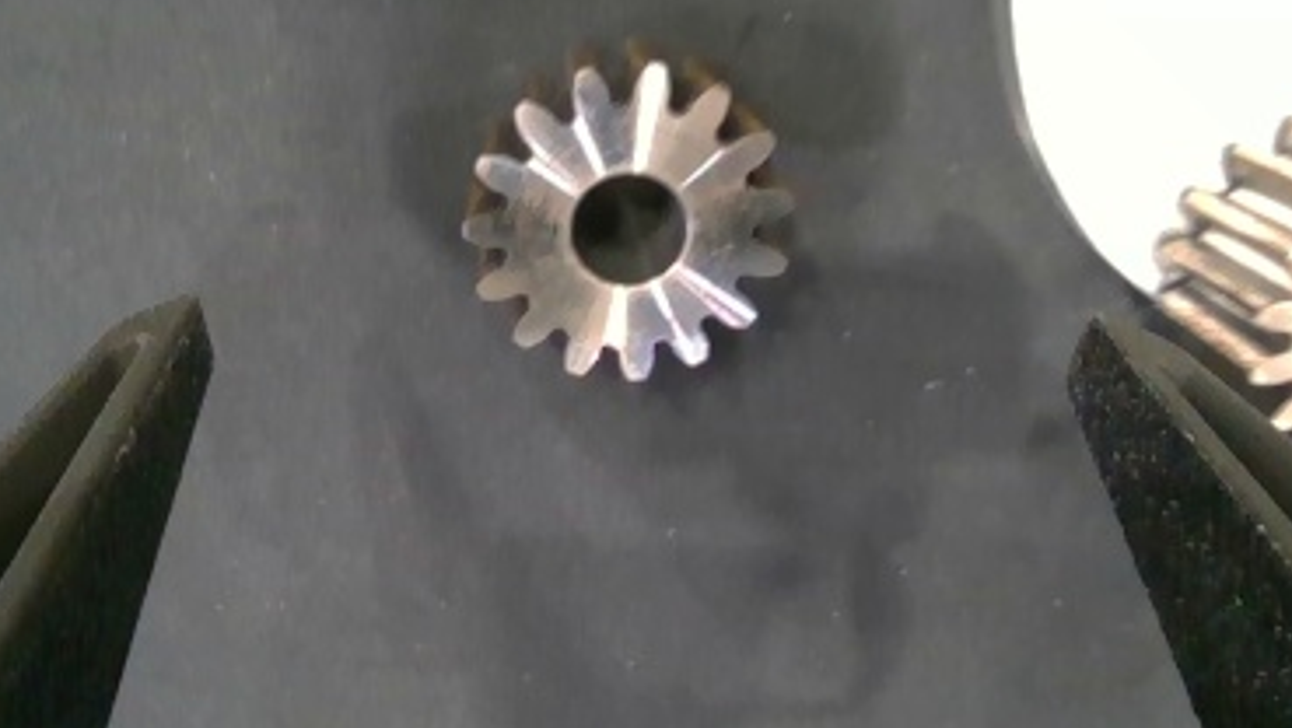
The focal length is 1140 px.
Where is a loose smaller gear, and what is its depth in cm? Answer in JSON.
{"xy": [621, 222], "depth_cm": 15.5}
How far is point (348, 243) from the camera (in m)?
0.174
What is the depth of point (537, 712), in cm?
21.4
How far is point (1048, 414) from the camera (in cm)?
19.0
